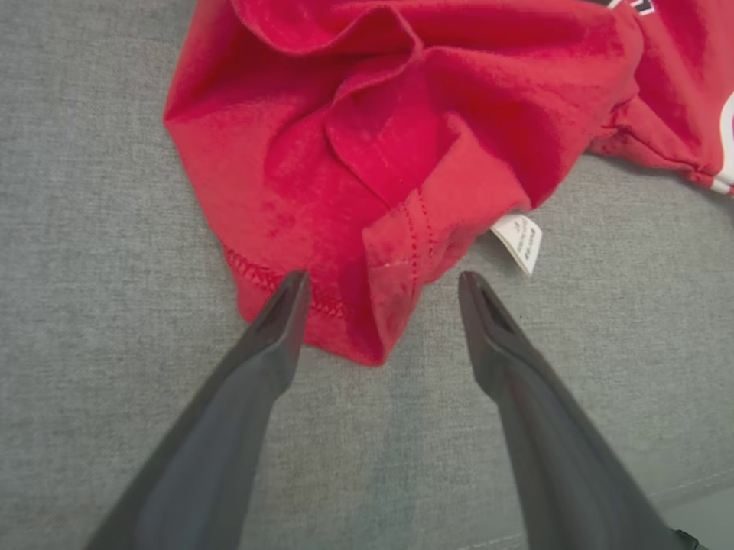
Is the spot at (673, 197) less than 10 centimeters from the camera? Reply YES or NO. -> NO
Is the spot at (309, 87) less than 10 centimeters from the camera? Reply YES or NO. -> NO
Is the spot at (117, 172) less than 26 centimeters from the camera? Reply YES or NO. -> YES
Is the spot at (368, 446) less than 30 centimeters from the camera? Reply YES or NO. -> YES
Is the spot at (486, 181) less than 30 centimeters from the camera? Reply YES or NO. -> YES
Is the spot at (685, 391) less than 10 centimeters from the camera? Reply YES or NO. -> NO
